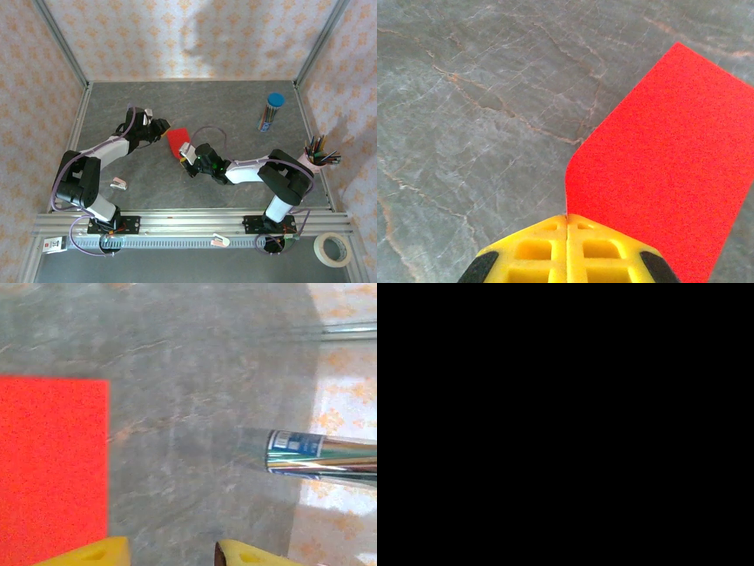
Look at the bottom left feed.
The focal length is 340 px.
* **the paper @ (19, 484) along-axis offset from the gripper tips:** 7.0 centimeters.
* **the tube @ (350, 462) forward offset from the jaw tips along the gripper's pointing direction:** 31.8 centimeters.
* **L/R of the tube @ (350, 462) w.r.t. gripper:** Right.
